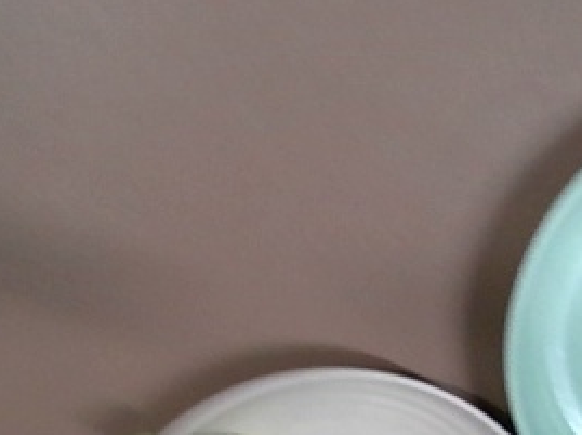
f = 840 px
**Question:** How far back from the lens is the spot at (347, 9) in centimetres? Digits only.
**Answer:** 32.9

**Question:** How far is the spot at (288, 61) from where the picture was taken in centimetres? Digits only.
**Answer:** 33.1

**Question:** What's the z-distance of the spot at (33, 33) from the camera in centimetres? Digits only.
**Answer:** 32.9

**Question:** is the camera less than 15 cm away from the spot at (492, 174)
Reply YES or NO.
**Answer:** NO

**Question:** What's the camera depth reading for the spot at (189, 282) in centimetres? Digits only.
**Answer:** 34.2

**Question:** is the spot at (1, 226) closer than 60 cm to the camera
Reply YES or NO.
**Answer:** YES

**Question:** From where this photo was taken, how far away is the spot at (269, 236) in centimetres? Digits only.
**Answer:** 34.0

